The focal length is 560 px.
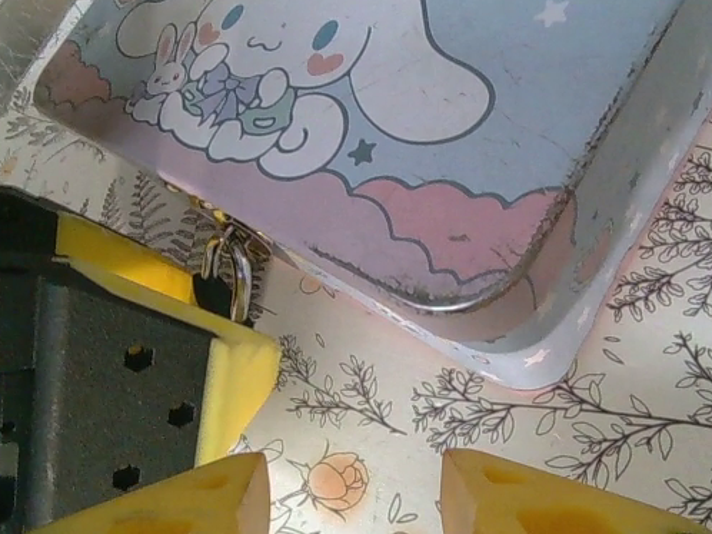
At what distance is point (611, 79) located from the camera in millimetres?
91

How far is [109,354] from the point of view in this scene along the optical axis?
113mm

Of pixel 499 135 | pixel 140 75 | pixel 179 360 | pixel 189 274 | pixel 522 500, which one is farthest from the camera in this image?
pixel 189 274

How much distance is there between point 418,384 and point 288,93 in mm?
88

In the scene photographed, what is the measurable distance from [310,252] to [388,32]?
1.96 inches

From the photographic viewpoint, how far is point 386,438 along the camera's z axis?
0.522 ft

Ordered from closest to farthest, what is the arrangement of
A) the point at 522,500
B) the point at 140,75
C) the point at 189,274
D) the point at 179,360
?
the point at 522,500
the point at 179,360
the point at 140,75
the point at 189,274

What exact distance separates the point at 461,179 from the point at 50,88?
13.6 centimetres

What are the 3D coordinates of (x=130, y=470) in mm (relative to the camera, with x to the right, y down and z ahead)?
(-50, 45, 122)

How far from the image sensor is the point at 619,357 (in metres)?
0.14

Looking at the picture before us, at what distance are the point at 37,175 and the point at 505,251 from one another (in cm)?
29.6

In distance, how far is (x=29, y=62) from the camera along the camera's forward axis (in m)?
0.11

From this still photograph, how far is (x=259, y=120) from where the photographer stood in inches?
4.78

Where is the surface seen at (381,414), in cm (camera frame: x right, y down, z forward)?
(0.7, 4.3, 16.2)

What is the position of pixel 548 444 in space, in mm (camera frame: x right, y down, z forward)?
(48, 45, 140)

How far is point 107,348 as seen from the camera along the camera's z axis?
0.370 feet

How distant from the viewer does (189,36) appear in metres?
0.14

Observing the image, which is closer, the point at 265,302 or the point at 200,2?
the point at 200,2

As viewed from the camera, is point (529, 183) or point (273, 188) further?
point (273, 188)

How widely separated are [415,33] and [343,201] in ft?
0.13

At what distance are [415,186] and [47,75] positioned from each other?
134 millimetres

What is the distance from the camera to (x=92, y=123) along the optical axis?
149 millimetres

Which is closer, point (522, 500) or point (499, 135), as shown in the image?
point (522, 500)
